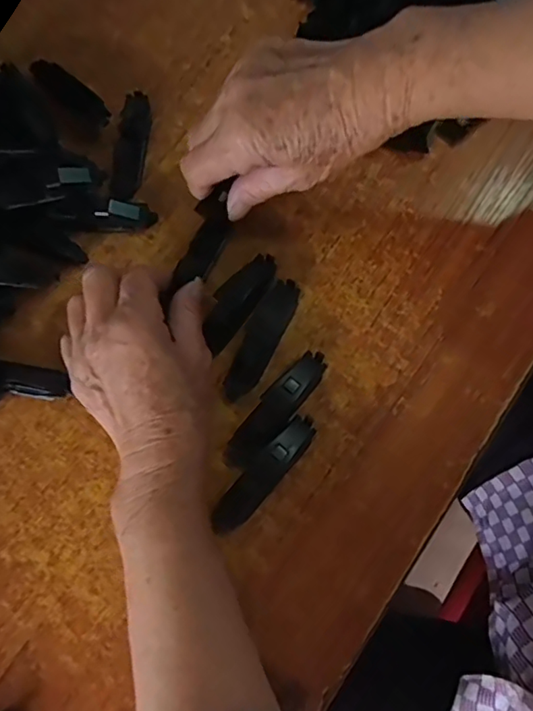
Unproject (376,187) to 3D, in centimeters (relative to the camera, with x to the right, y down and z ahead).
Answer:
(7.5, -11.5, 36.2)

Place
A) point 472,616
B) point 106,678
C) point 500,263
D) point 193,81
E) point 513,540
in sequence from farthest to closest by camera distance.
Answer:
point 472,616, point 513,540, point 193,81, point 500,263, point 106,678

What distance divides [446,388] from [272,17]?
0.303 meters

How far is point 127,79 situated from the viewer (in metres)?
0.393

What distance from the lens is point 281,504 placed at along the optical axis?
31.6 centimetres

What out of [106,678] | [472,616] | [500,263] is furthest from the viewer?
[472,616]

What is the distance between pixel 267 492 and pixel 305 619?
0.074 metres

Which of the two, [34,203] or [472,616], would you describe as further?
[472,616]

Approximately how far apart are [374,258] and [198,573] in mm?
220

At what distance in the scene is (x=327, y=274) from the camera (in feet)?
1.143

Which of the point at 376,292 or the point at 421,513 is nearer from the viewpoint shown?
the point at 421,513

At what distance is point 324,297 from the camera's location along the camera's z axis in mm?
346

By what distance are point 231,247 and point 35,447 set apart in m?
0.180

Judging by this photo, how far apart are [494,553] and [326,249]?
0.962ft

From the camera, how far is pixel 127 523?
0.274m

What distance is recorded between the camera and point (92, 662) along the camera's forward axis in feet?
0.991

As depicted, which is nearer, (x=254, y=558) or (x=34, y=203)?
(x=254, y=558)

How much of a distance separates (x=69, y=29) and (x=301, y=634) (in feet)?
1.472

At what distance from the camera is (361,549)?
1.008 feet

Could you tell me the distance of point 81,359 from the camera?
0.970 ft

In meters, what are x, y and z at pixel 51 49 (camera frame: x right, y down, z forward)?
(-0.160, -0.228, 0.394)

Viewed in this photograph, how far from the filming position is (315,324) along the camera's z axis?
342 millimetres

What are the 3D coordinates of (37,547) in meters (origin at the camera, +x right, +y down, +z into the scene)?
(-0.138, 0.116, 0.318)
